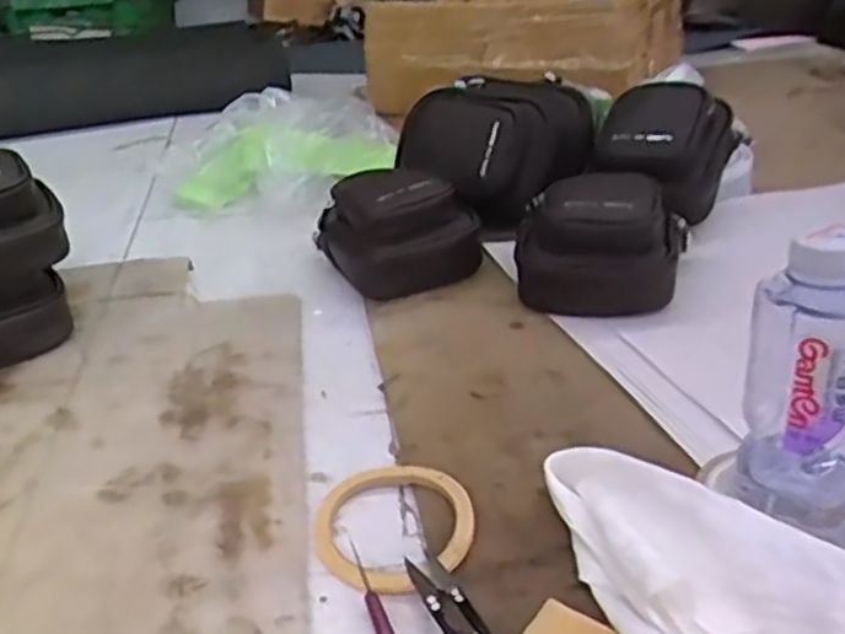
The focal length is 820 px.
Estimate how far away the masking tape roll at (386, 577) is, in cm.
48.8
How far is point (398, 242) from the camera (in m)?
0.736
